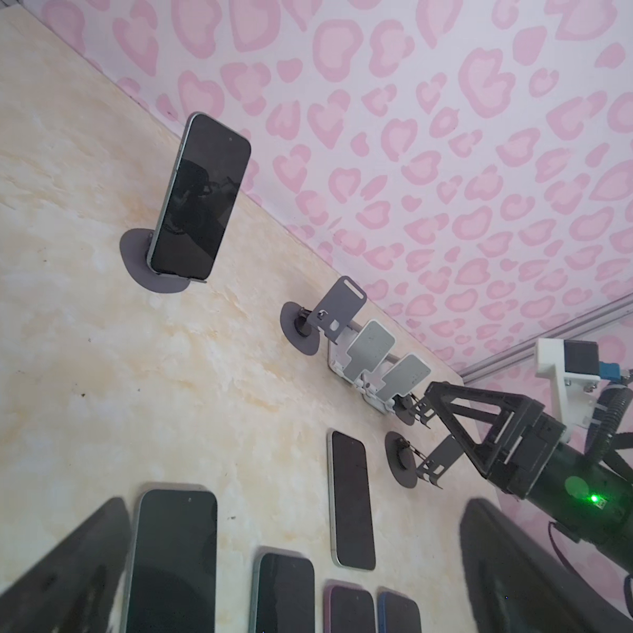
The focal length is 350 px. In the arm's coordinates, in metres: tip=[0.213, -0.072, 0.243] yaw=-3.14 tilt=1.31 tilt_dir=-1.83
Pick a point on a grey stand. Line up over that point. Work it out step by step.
Grey stand: pixel (136, 238)
Going straight down, the gripper lands at: (35, 595)
Gap right in the image ≈ -0.034 m, ignoring height (the point only appears right of the landing spot because of the viewpoint)
Gap up in the image ≈ 0.307 m
Image right, in the arm's axes = (cos(yaw), sin(yaw)) = (cos(-3.14), sin(-3.14)) = (-1.000, -0.002)
Image up, in the arm's axes = (-sin(yaw), cos(yaw)) = (0.002, -1.000)
Move = gap right × image right + gap up × image up = -0.034 × (-1.000, -0.002) + 0.307 × (0.002, -1.000) = (0.035, -0.307) m
Goal = tip + move = (0.213, -0.072) + (0.035, -0.307) = (0.248, -0.379) m
Distance to move = √(0.035² + (-0.307)²) = 0.309 m
Already lined up (within 0.02 m)? 0.309 ≥ 0.02, so no
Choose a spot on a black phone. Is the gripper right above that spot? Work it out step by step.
Black phone: pixel (284, 574)
Going straight down, the gripper lands at: (35, 595)
Gap right in the image ≈ 0.198 m
Gap up in the image ≈ 0.027 m
Image right, in the arm's axes = (cos(yaw), sin(yaw)) = (cos(-3.14), sin(-3.14)) = (-1.000, -0.002)
Image up, in the arm's axes = (-sin(yaw), cos(yaw)) = (0.002, -1.000)
Move = gap right × image right + gap up × image up = 0.198 × (-1.000, -0.002) + 0.027 × (0.002, -1.000) = (-0.198, -0.027) m
Goal = tip + move = (0.213, -0.072) + (-0.198, -0.027) = (0.015, -0.099) m
Distance to move = √((-0.198)² + (-0.027)²) = 0.200 m
Lined up (within 0.02 m)? 0.200 ≥ 0.02, so no
